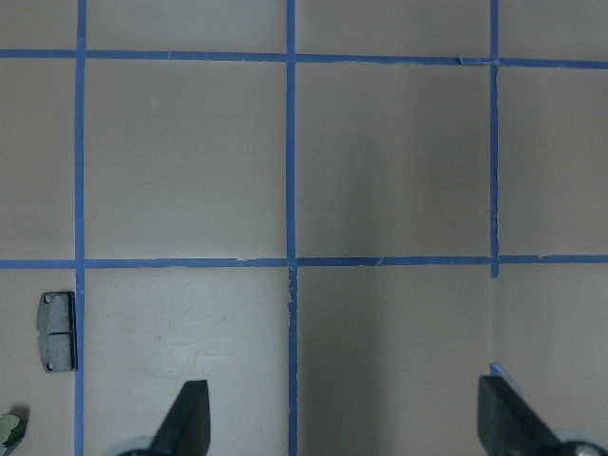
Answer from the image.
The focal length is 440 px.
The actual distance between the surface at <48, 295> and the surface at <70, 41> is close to 29 cm.
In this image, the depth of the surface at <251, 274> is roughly 51 cm.
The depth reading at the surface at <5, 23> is 49 cm.
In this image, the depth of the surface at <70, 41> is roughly 50 cm.
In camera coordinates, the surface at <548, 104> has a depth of 53 cm.
